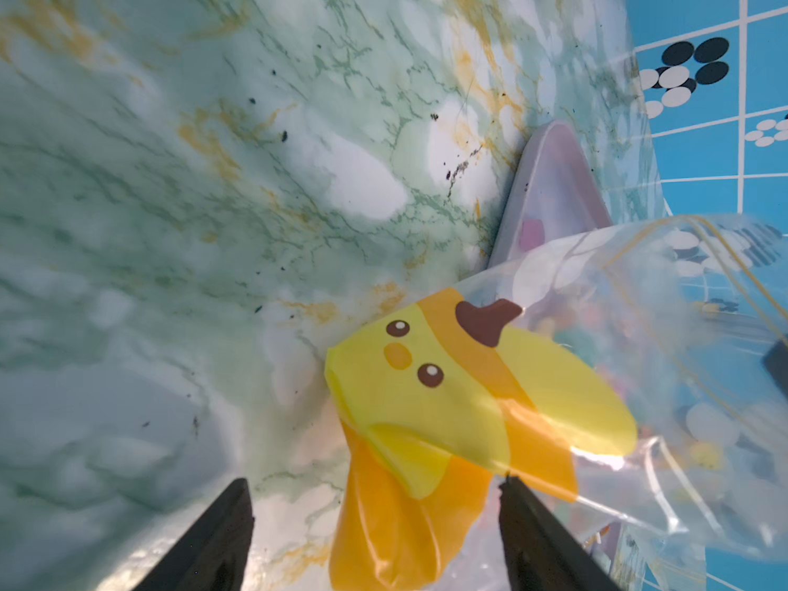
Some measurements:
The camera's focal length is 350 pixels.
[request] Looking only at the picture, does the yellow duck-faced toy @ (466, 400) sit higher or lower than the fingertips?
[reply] higher
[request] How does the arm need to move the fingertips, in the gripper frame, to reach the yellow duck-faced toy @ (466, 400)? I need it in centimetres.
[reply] 2.9 centimeters to the right, 1.4 centimeters up, 2.0 centimeters forward
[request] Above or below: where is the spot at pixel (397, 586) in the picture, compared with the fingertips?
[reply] below
